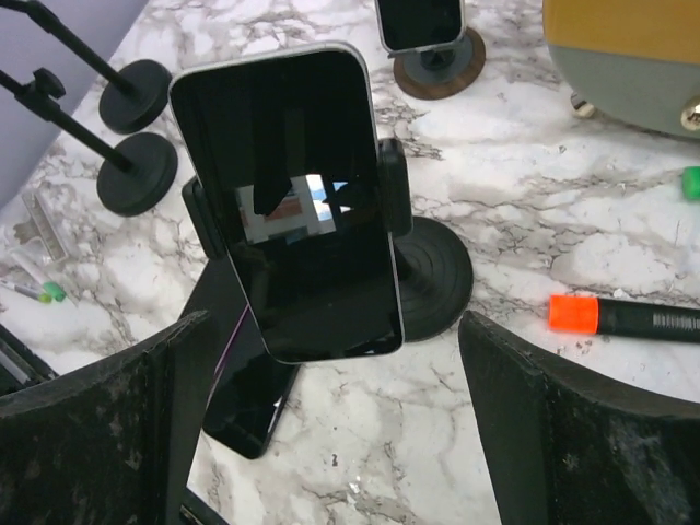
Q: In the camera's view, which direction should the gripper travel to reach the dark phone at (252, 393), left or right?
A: Left
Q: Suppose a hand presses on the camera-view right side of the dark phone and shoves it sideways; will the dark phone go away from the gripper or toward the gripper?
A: Away from the gripper
